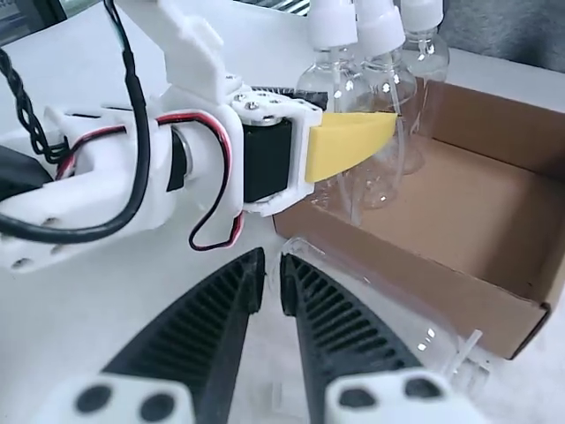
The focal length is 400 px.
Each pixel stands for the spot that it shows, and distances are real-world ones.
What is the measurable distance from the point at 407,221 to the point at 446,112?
3.72 inches

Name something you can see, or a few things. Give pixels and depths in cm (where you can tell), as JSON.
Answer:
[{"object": "clear bottle", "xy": [388, 309]}, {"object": "box", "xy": [459, 203], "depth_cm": 31.3}]

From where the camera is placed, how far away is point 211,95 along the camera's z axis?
15.4cm

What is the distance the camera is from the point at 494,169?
12.76 inches

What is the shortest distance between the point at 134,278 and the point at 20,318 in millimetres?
72

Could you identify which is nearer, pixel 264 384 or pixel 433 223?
pixel 264 384

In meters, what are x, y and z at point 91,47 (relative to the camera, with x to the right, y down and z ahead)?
(-0.270, -0.224, 0.543)

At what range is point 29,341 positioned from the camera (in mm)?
243

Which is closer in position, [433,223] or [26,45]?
[433,223]

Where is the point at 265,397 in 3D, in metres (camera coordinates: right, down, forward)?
(-0.013, 0.096, 0.208)

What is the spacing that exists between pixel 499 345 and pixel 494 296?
4.1 centimetres

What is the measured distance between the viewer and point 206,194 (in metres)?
0.17

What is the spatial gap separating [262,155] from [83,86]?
39.7cm

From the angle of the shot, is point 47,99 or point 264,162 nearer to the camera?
point 264,162

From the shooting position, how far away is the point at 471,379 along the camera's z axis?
213 millimetres

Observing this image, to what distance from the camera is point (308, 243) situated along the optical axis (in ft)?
0.88

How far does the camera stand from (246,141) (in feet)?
0.51

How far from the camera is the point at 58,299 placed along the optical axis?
263 mm
